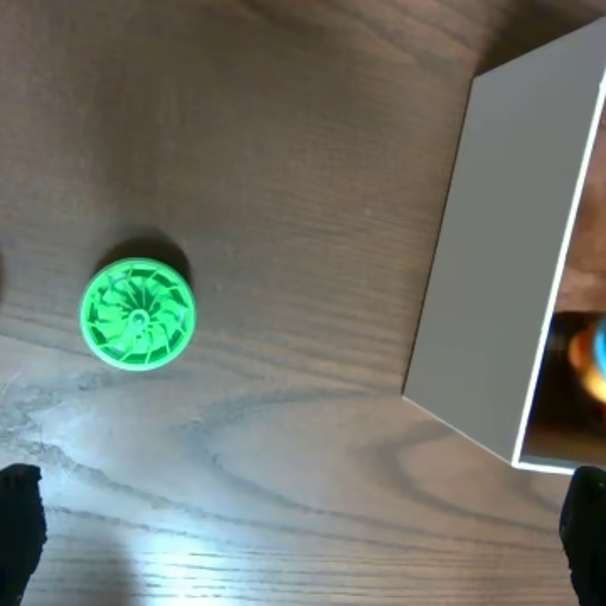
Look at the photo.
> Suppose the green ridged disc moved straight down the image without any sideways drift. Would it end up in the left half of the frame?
Yes.
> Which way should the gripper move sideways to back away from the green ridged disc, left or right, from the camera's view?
Right.
